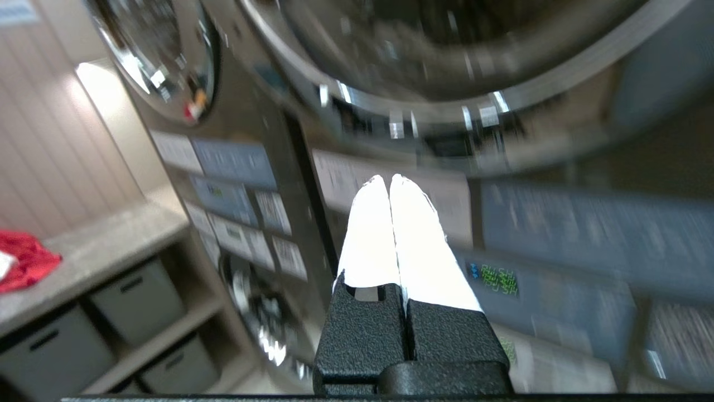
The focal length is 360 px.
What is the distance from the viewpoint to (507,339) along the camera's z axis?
1.632 ft

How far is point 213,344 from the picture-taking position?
1863 mm

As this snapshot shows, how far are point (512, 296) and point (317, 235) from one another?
407mm

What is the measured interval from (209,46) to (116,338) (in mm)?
1377

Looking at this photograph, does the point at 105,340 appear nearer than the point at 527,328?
No

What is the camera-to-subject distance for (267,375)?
4.677ft

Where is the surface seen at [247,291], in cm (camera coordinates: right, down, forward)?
(-32.6, 27.4, 109.8)

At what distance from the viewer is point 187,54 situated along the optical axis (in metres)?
0.708

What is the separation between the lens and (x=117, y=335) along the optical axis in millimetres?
1470

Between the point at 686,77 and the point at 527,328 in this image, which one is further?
the point at 527,328

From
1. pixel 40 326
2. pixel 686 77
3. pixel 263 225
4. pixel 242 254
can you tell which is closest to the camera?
pixel 686 77

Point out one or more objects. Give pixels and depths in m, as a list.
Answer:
- red cloth [25, 259]: 1.279 m

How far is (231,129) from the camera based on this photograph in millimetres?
721

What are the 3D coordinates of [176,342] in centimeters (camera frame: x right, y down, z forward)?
(-77.8, 61.5, 156.6)

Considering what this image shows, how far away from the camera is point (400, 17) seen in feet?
1.340

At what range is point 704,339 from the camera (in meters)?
0.348

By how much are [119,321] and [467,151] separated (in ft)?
5.000

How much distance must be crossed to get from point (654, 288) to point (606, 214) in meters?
0.092
